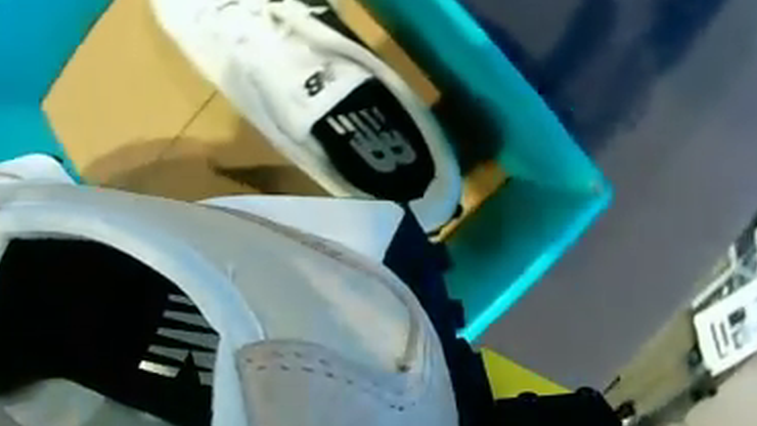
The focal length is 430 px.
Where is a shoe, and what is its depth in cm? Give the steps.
Location: (246, 11)
Endpoints: (257, 126), (353, 36)
Apparent size = √((353 - 257)² + (126 - 36)²) = 132 px
Physical size ≈ 7.1 cm
Distance = focal length × physical size / apparent size = 430 × 7.1 / 132 = 23.1 cm
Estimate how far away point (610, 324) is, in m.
0.381
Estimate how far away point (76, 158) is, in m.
0.288
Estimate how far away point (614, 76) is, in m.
0.350
